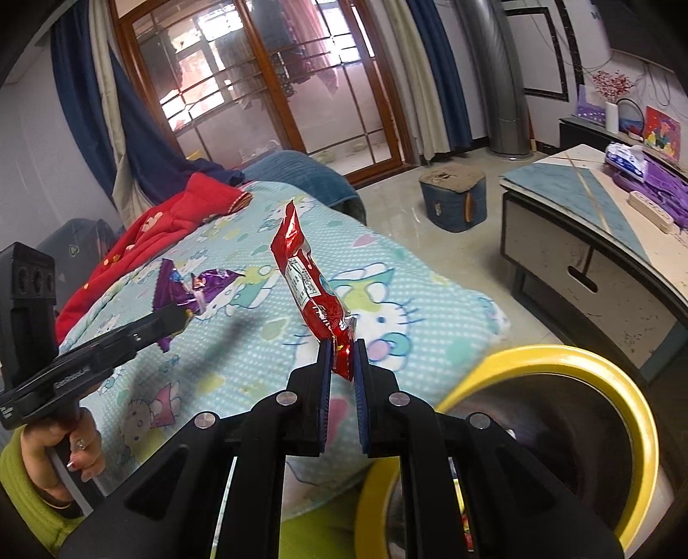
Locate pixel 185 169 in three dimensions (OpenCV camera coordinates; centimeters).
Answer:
(-95.3, -68.9, 129.3)

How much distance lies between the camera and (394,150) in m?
1.96

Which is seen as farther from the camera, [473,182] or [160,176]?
[160,176]

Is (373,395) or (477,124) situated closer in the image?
(373,395)

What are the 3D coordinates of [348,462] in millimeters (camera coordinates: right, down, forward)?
(4, 113, 138)

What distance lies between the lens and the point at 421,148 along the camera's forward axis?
5.944 ft

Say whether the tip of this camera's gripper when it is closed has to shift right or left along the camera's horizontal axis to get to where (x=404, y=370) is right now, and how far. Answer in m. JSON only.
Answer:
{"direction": "right", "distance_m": 0.040}

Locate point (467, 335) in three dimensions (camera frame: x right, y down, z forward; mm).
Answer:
(92, 39, 176)

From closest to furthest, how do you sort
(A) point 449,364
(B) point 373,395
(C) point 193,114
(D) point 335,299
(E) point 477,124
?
1. (B) point 373,395
2. (D) point 335,299
3. (A) point 449,364
4. (C) point 193,114
5. (E) point 477,124

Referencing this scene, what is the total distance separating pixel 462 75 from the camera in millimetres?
1466

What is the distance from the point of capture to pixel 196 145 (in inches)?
57.05

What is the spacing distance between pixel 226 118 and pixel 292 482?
1.96m

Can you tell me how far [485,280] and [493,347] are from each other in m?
0.84

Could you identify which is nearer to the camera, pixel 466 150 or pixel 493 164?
pixel 493 164

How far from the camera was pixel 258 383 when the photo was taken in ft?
0.61

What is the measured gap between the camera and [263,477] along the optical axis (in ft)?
0.15

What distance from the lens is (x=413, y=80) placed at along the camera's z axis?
1.41 m

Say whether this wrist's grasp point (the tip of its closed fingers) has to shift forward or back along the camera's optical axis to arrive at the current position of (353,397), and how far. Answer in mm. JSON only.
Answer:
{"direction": "forward", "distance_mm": 27}

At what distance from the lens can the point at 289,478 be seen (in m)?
0.13

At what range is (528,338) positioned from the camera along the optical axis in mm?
675

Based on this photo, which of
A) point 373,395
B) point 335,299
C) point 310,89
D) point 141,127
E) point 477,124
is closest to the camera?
point 373,395

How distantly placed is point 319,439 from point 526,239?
77.6 centimetres

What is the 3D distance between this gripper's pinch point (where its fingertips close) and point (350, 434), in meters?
0.06

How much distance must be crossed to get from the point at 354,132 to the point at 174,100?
1.39 metres

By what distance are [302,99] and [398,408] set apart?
2016mm

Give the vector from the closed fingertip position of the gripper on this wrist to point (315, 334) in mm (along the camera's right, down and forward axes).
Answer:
(-15, -10, 6)

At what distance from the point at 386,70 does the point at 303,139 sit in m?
0.86
